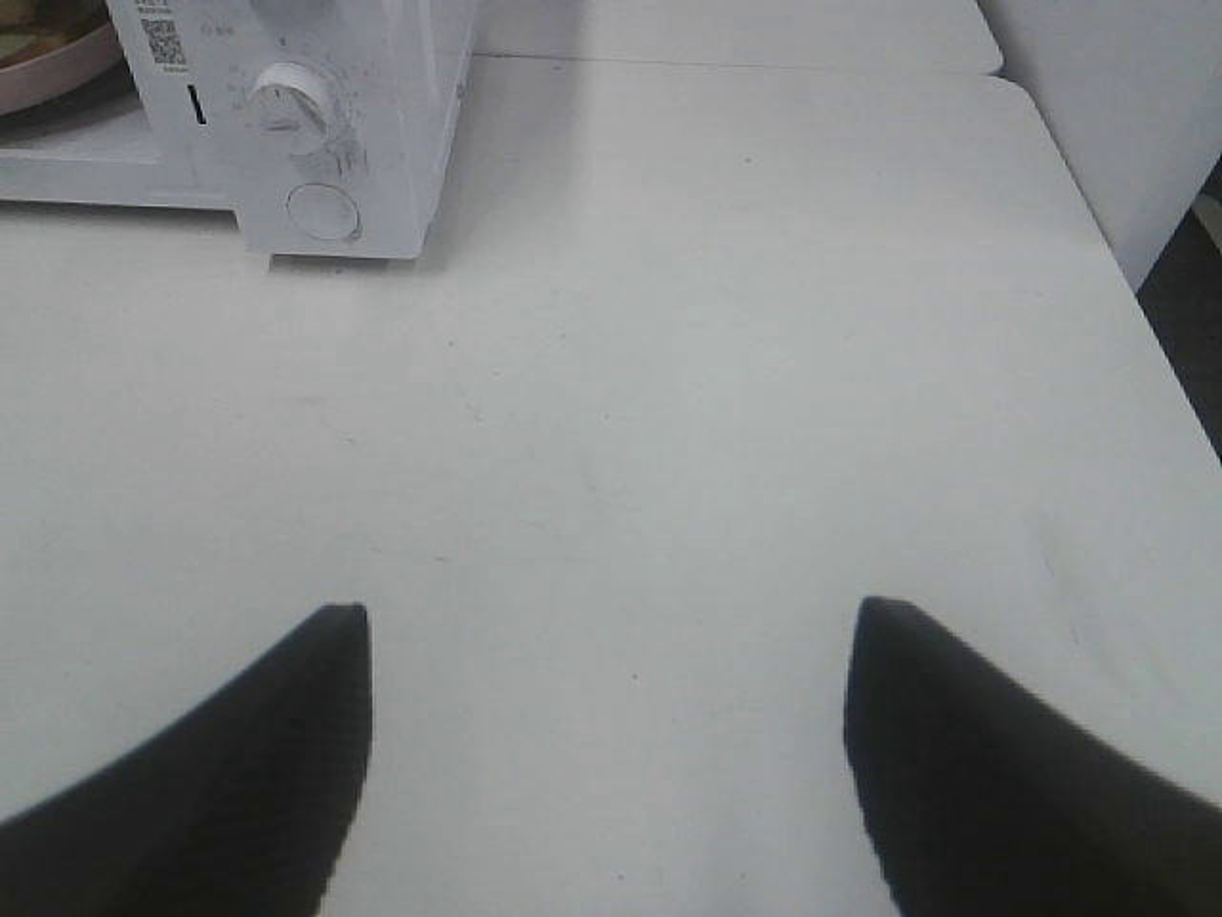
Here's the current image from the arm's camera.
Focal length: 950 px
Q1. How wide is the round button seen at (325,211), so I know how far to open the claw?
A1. 1.4 inches

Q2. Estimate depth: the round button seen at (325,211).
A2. 19.3 inches

